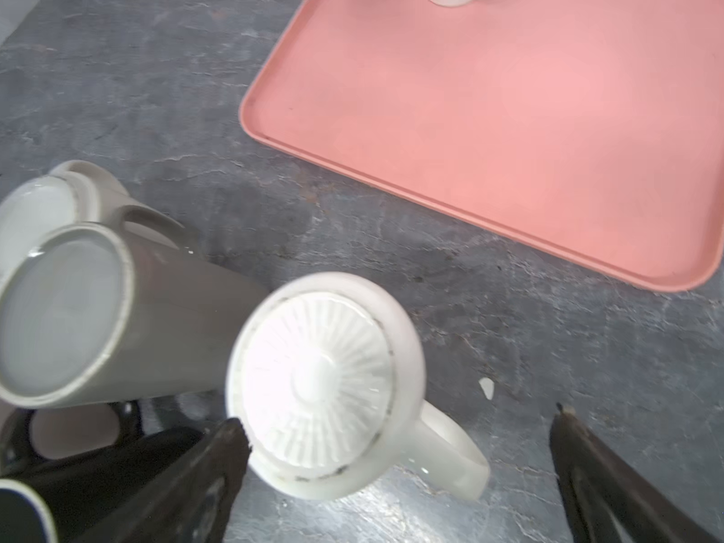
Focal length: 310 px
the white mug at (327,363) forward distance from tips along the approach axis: 0.04 m.
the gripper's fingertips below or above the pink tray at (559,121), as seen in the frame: Below.
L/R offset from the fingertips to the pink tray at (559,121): Right 0.13 m.
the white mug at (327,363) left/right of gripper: Left.
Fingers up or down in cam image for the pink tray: Up.
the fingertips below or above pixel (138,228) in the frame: Below.
